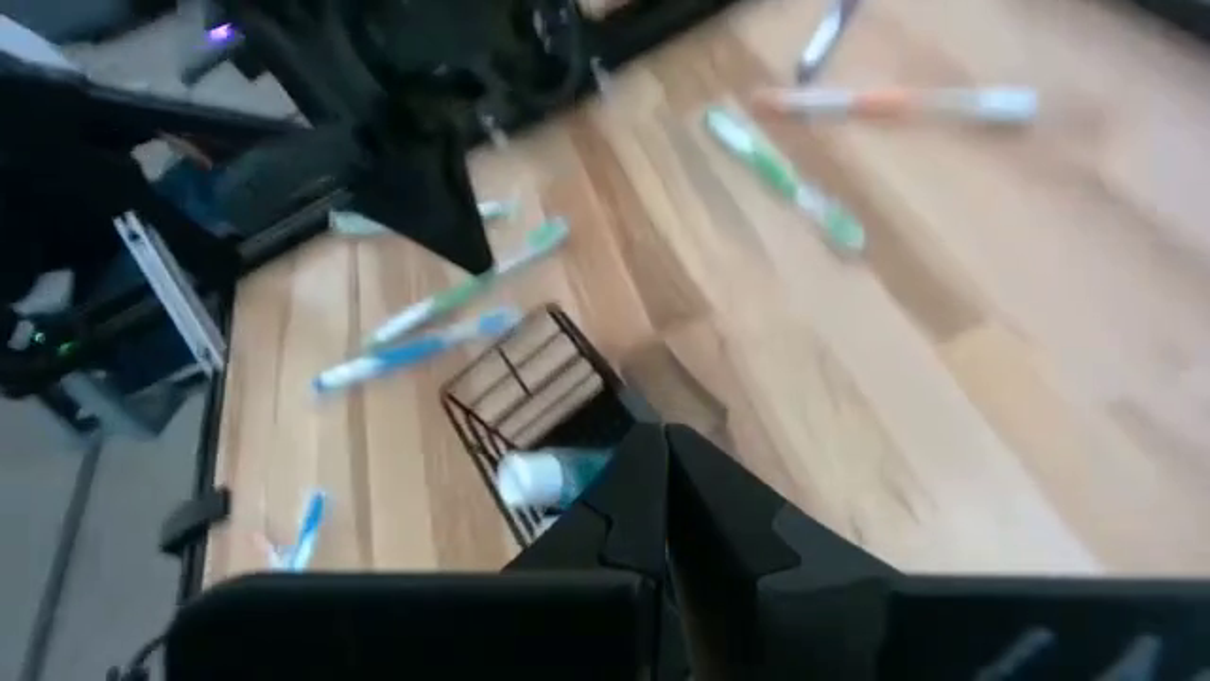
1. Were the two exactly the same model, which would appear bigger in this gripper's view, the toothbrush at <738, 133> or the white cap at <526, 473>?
the white cap
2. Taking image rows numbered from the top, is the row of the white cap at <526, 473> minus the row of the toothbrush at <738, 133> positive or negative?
positive
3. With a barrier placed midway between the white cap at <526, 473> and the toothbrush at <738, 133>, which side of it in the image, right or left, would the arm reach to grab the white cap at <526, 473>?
left
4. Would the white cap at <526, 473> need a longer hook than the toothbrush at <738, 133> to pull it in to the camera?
no
